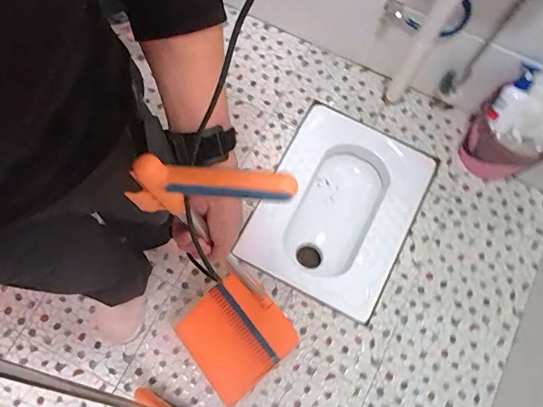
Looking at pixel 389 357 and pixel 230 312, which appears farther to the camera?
pixel 389 357

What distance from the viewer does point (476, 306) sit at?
3.838ft

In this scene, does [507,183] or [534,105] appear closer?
[534,105]

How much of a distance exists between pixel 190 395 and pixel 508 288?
35.44 inches

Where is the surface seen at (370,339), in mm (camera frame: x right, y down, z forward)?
(266, 365, 1152)

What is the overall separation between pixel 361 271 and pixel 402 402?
0.349 metres

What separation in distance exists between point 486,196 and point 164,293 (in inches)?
37.82

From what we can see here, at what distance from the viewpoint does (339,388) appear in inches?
44.22

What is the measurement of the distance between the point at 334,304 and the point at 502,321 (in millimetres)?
445

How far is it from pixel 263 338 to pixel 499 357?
64.5 cm

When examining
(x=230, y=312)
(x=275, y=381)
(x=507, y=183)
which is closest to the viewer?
(x=230, y=312)

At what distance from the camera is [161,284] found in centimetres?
117.2

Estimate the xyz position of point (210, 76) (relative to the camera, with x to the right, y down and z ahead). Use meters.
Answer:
(-0.057, -0.118, 0.393)

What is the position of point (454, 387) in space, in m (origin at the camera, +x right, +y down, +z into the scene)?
(0.472, 0.476, 1.117)

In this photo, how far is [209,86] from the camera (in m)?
0.396

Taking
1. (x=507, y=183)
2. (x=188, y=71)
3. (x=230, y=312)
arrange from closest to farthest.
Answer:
(x=188, y=71), (x=230, y=312), (x=507, y=183)

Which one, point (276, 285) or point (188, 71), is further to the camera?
point (276, 285)

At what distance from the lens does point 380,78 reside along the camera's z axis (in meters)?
1.355

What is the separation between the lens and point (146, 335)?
44.57 inches

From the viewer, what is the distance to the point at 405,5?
1083 mm

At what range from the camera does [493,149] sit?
43.71 inches

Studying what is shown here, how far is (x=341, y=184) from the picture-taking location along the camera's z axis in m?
1.382

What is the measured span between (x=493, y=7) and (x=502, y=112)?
0.847 ft
